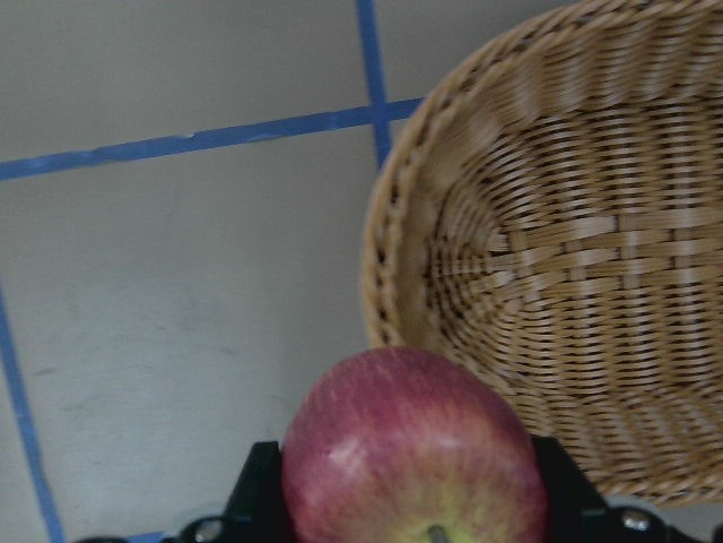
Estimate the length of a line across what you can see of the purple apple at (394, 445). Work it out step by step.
Real size ≈ 6.5 cm
Endpoints: (282, 445), (531, 445)
Size in the image = 531 - 282 = 249 px
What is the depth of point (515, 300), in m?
0.295
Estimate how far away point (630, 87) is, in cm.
26.9
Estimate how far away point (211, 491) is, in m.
0.327
